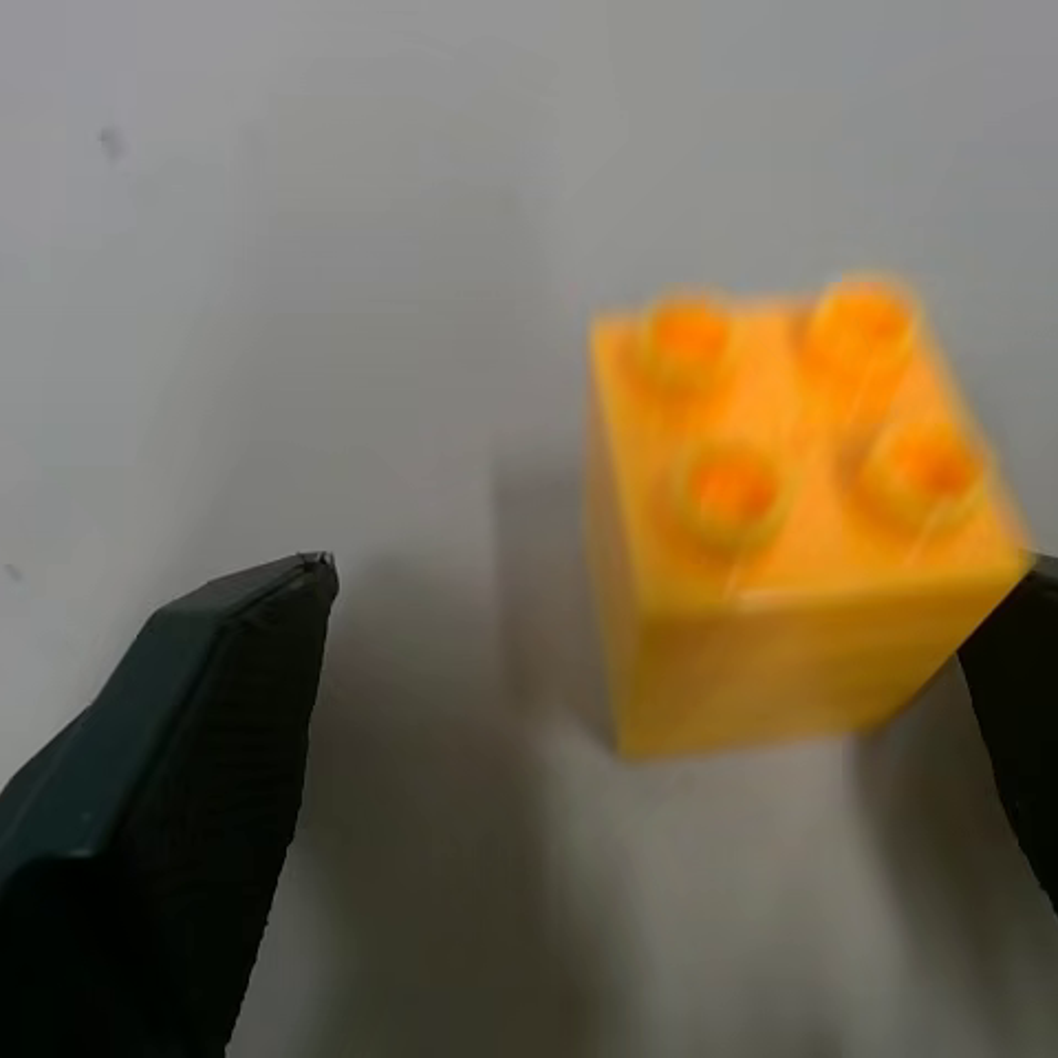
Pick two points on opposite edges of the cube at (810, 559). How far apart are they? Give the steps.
True size ≈ 4.4 cm
Edge pixels: (778, 303), (832, 729)
Size in the image = sqrt((832 - 778)^2 + (729 - 303)^2) = 429 px
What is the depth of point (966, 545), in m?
0.07
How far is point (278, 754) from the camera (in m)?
0.08
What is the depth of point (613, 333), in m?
0.08
